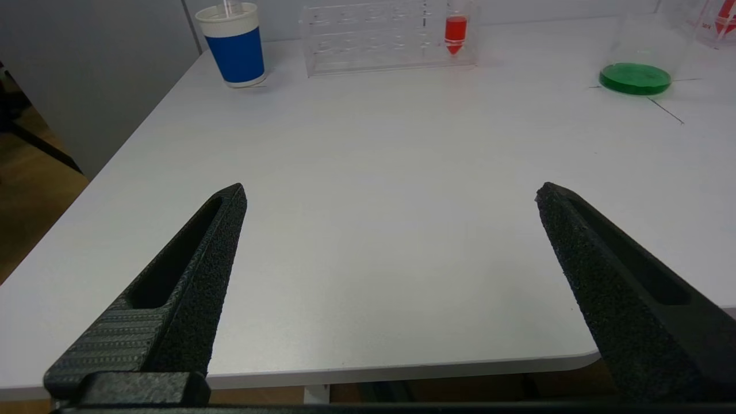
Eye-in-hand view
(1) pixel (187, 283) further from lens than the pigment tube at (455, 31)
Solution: no
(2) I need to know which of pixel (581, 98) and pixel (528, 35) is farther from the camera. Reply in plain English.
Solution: Comparing how far pixel (581, 98) and pixel (528, 35) are from the camera, the farther is pixel (528, 35).
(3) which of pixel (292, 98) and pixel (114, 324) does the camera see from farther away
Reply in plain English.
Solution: Of pixel (292, 98) and pixel (114, 324), the more remote from the camera is pixel (292, 98).
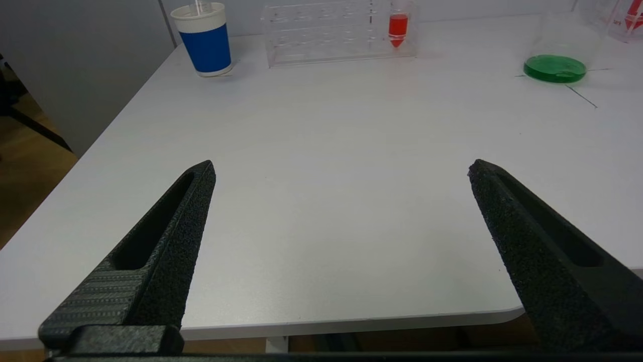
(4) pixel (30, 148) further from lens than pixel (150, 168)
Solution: yes
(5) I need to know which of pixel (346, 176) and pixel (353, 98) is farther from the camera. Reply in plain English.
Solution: Comparing how far pixel (346, 176) and pixel (353, 98) are from the camera, the farther is pixel (353, 98).
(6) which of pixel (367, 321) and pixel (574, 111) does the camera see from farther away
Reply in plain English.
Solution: Of pixel (367, 321) and pixel (574, 111), the more remote from the camera is pixel (574, 111).
